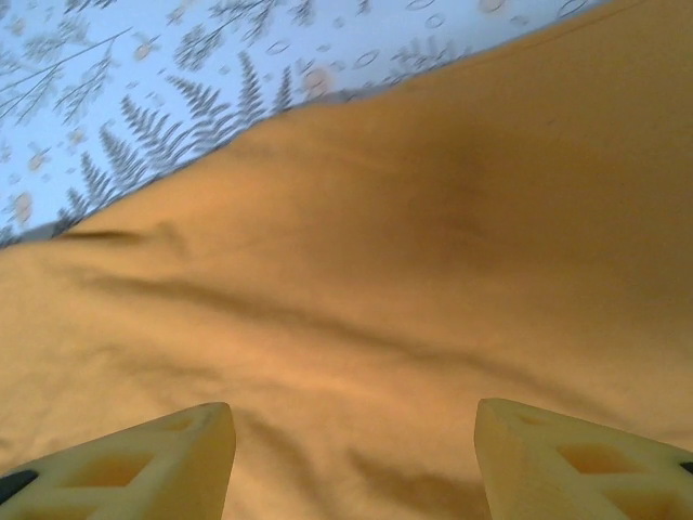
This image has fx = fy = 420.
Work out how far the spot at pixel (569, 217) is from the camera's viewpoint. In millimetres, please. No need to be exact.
Its depth is about 147 mm.
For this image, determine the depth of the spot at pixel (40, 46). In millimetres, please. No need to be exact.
That's 252 mm.
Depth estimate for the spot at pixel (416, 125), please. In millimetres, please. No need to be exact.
I'd estimate 169 mm.
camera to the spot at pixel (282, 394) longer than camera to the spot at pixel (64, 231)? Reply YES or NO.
NO
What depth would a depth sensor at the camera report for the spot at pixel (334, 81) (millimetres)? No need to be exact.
Maybe 185 mm.
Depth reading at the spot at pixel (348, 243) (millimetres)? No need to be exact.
Maybe 171 mm.
